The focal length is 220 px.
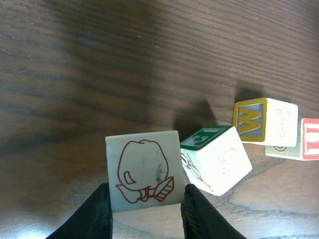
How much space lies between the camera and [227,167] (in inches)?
4.99

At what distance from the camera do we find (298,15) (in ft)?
0.689

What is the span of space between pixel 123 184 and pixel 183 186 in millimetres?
24

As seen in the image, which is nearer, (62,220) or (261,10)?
(62,220)

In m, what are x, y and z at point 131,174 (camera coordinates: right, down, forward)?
(-0.011, 0.021, 0.082)

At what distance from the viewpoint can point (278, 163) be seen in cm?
19.0

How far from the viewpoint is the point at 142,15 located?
0.140m

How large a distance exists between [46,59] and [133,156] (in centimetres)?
7.6

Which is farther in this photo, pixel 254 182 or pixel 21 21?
pixel 254 182

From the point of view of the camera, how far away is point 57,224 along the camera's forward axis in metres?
0.113

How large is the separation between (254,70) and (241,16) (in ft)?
0.146

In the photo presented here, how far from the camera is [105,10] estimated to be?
12.9cm

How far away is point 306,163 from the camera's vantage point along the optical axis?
0.207 m

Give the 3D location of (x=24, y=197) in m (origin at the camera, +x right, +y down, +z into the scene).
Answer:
(-0.070, 0.041, 0.107)

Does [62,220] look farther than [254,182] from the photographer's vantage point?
No

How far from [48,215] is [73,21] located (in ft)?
0.357

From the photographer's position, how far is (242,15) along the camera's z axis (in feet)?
0.585
